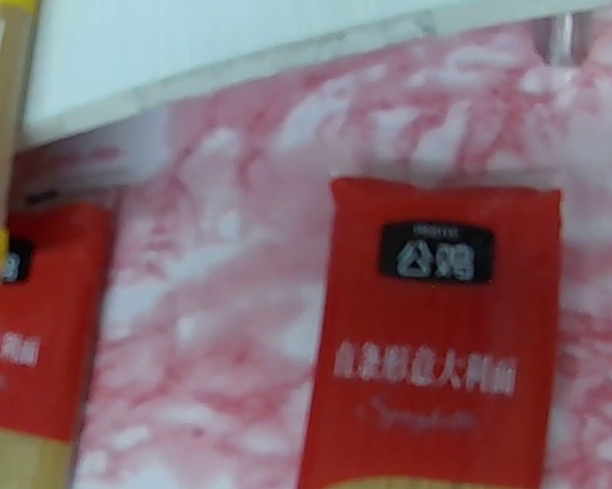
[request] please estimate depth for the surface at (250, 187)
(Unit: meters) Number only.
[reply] 0.294
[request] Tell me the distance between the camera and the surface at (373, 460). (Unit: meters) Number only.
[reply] 0.214
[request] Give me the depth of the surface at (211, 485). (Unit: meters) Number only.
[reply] 0.256
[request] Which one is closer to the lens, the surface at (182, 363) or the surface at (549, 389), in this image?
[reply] surface at (549, 389)
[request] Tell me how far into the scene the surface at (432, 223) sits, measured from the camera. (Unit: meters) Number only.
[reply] 0.233
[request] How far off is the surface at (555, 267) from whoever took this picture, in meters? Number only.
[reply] 0.226
